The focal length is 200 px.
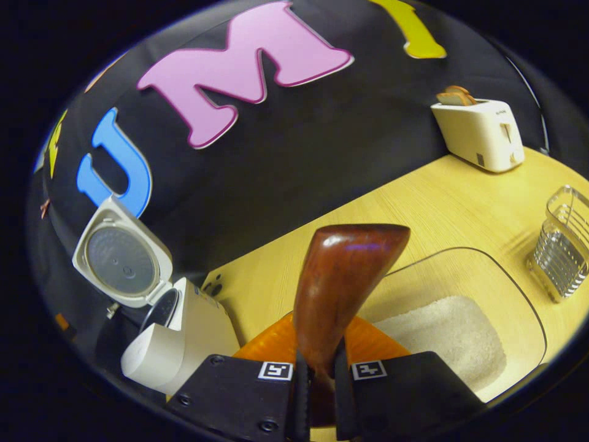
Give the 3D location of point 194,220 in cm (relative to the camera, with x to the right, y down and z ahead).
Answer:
(-27.2, -0.3, 48.1)

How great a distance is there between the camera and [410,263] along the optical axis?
25.8 cm

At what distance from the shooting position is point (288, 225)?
0.539 metres

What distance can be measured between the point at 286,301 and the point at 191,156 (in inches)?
15.30

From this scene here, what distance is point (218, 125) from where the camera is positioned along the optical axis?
30.9cm

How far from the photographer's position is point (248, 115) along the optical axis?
12.04 inches

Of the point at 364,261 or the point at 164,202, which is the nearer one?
the point at 364,261

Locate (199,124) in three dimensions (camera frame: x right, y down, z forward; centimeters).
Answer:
(-18.7, -20.8, 30.0)

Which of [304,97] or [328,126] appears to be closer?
[304,97]

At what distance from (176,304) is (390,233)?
337mm

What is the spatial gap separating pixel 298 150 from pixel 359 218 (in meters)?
0.220

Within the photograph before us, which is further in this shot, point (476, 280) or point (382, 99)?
point (382, 99)

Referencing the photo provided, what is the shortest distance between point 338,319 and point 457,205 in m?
0.352

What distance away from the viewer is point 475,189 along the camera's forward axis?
0.841ft

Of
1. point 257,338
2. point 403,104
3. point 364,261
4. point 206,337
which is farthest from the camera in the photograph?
point 403,104

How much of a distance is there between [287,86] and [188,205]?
1.226ft

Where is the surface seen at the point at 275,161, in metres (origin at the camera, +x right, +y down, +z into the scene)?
(-0.042, -0.139, 0.390)

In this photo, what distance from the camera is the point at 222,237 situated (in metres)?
0.552

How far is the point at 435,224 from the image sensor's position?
0.277m

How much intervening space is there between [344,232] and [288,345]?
0.257 feet

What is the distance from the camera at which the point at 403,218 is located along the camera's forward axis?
1.127 ft

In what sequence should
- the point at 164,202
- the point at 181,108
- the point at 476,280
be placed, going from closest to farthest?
the point at 476,280
the point at 181,108
the point at 164,202

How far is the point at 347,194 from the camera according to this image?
0.474 meters
